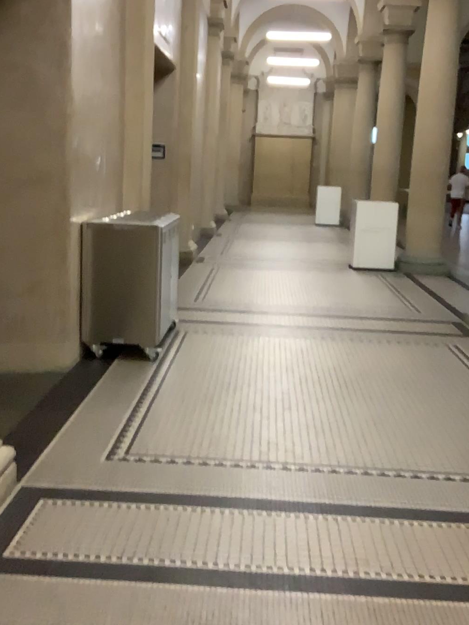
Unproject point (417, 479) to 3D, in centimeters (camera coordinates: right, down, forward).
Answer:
(88, 80, 364)

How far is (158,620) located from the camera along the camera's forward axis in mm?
2474

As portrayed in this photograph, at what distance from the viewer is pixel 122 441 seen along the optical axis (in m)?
4.00

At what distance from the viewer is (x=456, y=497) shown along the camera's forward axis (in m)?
3.46

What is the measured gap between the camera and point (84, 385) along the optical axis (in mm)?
4950

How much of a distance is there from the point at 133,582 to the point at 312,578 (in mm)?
641

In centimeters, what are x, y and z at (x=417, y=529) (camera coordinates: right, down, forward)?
(76, 89, 315)

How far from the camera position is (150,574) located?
274 centimetres

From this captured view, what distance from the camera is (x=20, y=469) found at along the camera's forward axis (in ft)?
11.8

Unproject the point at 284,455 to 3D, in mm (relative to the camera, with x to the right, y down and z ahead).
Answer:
(255, 729, 3883)

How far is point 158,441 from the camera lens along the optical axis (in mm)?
4024

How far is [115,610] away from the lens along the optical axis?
8.28ft

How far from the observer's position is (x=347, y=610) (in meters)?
2.57
